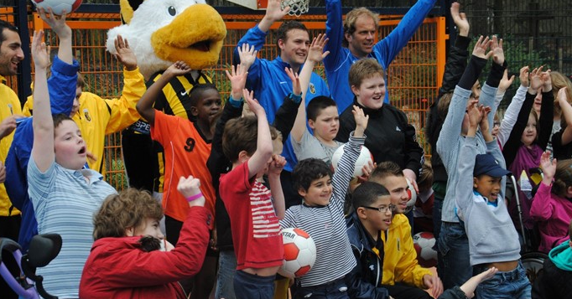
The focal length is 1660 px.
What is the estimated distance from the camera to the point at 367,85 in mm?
11869

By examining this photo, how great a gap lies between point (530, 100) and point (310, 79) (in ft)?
5.75

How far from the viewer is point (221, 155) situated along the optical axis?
33.7ft

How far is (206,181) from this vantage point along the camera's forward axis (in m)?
11.0

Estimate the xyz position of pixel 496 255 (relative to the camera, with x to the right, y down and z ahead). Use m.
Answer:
(1.39, 0.70, 10.93)

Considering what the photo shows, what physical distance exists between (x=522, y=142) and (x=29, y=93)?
4026 mm

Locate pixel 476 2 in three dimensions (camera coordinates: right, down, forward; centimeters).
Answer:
(231, -179, 2007)

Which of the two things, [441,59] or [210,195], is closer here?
[210,195]

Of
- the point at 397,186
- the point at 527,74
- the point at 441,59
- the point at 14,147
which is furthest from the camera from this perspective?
the point at 441,59

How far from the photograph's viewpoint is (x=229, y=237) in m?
10.3

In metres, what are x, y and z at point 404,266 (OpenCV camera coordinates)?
(0.80, 0.80, 11.22)

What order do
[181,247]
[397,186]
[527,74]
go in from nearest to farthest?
[181,247] → [397,186] → [527,74]

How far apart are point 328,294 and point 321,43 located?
7.08 feet

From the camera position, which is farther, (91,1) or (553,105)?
(91,1)

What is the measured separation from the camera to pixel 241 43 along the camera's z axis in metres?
11.7

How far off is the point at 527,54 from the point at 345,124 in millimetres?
7973

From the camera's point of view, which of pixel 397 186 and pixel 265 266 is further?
pixel 397 186

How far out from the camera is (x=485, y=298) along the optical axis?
10.9 meters

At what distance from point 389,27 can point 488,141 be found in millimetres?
7072

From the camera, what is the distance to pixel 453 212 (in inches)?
453

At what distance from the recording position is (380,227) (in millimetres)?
10585

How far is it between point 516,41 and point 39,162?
38.7 feet

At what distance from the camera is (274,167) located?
935 centimetres
